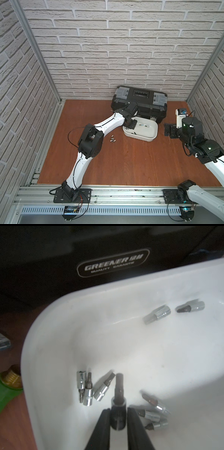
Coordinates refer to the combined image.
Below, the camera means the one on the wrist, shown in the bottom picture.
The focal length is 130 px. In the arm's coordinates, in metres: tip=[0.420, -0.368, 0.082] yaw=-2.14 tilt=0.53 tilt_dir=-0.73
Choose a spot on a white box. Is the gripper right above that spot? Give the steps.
White box: pixel (185, 352)
Spot straight below the gripper: (119, 412)
Error right in the image ≈ 0.091 m
Error up in the image ≈ 0.040 m
Image right, in the arm's axes = (cos(yaw), sin(yaw)) = (cos(-2.14), sin(-2.14)) = (-0.539, -0.842)
Image up, in the arm's axes = (-sin(yaw), cos(yaw)) = (0.842, -0.539)
Move = error right × image right + error up × image up = 0.091 × (-0.539, -0.842) + 0.040 × (0.842, -0.539) = (-0.015, -0.098) m
Goal = tip + move = (0.420, -0.368) + (-0.015, -0.098) = (0.405, -0.466) m
Length of the move = √((-0.015)² + (-0.098)²) = 0.099 m
Lined up (within 0.02 m)? 0.099 ≥ 0.02, so no
